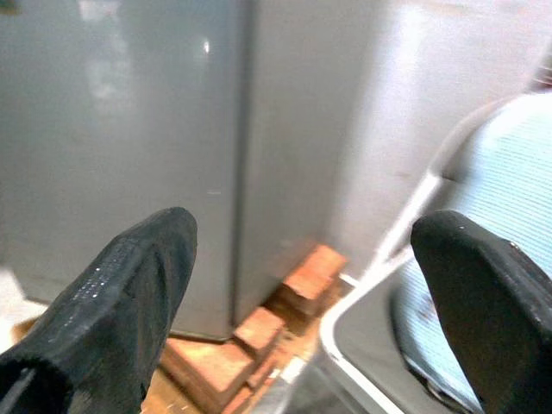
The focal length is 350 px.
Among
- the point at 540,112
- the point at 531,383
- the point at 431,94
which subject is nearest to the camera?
the point at 531,383

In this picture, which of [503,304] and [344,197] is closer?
[503,304]

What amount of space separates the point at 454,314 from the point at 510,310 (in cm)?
1.9

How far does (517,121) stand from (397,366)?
0.400m

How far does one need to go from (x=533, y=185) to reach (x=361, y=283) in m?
0.312

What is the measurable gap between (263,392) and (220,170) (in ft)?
2.096

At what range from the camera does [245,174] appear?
51.3cm

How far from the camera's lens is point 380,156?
825mm

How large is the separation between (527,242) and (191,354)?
64.1cm

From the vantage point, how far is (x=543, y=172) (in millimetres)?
472

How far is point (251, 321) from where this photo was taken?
0.775 m

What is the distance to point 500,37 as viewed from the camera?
1.961ft

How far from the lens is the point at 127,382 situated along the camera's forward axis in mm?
64

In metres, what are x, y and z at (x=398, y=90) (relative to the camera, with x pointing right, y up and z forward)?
(0.257, 0.237, 0.737)

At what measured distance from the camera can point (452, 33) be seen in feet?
2.094

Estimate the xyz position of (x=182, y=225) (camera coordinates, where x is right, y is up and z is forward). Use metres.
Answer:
(-0.025, -0.006, 0.092)

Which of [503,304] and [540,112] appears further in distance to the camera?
[540,112]

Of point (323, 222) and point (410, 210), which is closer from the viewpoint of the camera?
point (410, 210)

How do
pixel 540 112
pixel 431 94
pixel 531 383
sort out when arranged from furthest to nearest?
pixel 431 94 > pixel 540 112 > pixel 531 383

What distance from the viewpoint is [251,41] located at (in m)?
0.400

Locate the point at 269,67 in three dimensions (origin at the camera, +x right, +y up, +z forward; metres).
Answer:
(-0.010, 0.175, 0.450)

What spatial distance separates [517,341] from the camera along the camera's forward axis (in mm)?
63

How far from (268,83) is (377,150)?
439 millimetres
